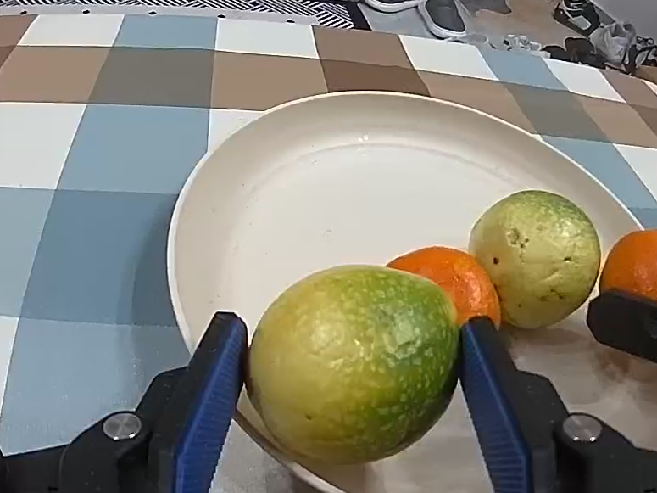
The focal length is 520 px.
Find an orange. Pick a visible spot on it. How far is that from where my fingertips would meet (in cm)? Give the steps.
Where the fingertips would meet: at (350, 325), depth ~ 13.1 cm
Orange: at (453, 268), depth ~ 15.4 cm
Forward = object depth - fingertip depth = 15.4 - 13.1 = 2.3 cm
Right of the fingertips ~ 3.1 cm
Down from the fingertips ~ -1.1 cm
Distance = sqrt(forward**2 + right**2 + down**2) = sqrt(2.3**2 + 3.1**2 + (-1.1)**2) = 4.0 cm
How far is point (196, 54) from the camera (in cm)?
29.6
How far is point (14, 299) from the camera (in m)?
0.152
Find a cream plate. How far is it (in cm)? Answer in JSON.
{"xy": [354, 176], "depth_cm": 22.9}
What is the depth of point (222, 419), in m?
0.096
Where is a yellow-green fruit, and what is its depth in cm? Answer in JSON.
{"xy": [354, 349], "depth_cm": 10.1}
